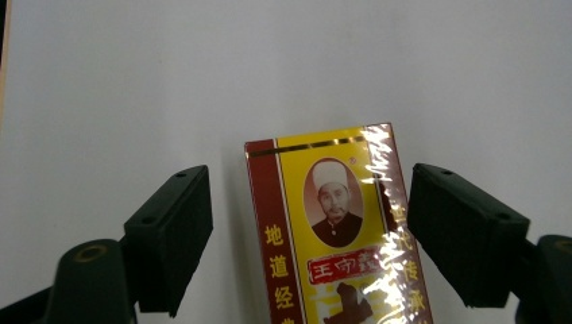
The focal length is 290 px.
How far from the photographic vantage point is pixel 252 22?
0.139 metres

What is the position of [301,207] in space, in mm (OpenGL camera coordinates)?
(6, -17, -108)

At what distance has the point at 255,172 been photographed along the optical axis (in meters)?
0.108

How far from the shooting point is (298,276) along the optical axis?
0.344ft

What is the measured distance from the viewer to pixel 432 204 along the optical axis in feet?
0.269

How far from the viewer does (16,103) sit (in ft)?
0.407

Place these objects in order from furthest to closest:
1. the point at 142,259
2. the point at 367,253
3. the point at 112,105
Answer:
the point at 112,105 > the point at 367,253 > the point at 142,259

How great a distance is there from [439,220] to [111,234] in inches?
4.84

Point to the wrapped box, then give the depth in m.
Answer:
(337, 230), 0.108 m

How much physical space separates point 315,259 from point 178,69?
0.101 metres

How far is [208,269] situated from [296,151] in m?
0.063

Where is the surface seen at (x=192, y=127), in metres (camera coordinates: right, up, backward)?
(-0.042, 0.015, -0.131)

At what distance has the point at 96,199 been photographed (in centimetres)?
12.3

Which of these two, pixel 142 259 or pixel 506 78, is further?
pixel 506 78

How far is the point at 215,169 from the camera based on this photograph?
0.424ft

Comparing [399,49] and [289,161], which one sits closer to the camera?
[289,161]

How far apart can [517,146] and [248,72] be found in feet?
0.450

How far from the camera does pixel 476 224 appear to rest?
67 mm
